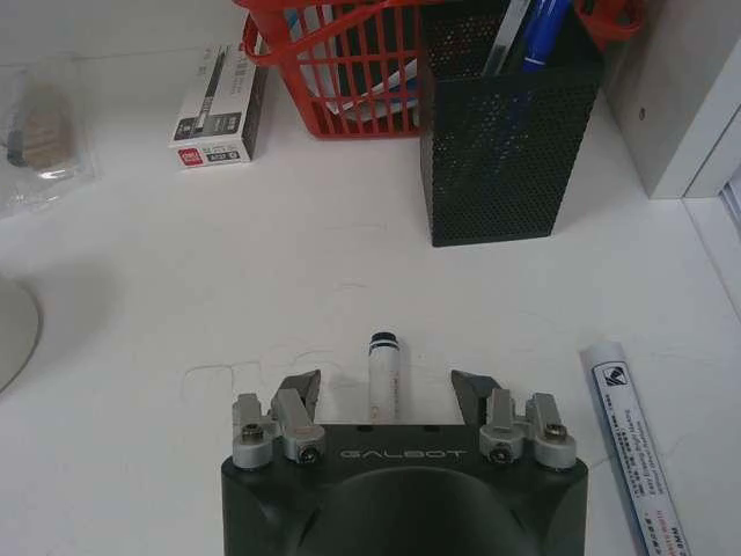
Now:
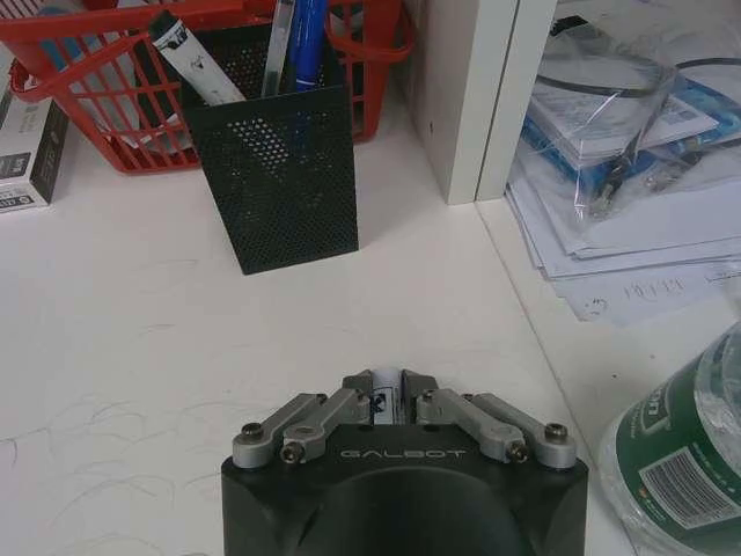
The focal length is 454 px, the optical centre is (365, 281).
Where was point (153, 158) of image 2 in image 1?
[348, 124]
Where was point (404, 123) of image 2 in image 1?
[600, 106]
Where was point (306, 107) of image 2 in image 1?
[553, 85]
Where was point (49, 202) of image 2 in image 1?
[251, 158]
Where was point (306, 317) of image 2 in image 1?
[495, 297]
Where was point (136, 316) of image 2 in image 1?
[331, 273]
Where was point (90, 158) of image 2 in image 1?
[284, 120]
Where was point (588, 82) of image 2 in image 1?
out of view
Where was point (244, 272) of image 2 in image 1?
[434, 244]
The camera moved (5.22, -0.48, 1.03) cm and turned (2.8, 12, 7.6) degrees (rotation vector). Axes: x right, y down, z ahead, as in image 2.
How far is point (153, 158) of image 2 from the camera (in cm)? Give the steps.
Match in image 1: (348, 124)
Lens distortion: small
Corrected for the turn = (348, 124) rotated by (-2.8, -12, -7.6) degrees = (232, 154)
Disparity in x = 232 − 153 = 79 px
Pixels from centre = 232 − 365 = -133 px
Depth = (focal length × move right − pixels from centre × move ahead) / disparity = (454 × 5.22 − (-133) × 1.03) / 79 = (2369.88 − (-136.99)) / 79 = 2506.87 / 79 = 31.7 cm
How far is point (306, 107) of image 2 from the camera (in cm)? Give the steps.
Match in image 1: (553, 85)
Lens distortion: small
Corrected for the turn = (553, 85) rotated by (-2.8, -12, -7.6) degrees = (423, 105)
Disparity in x = 423 − 306 = 117 px
Pixels from centre = 423 − 365 = 58 px
Depth = (focal length × move right − pixels from centre × move ahead) / disparity = (454 × 5.22 − 58 × 1.03) / 117 = (2369.88 − 59.74) / 117 = 2310.14 / 117 = 19.7 cm
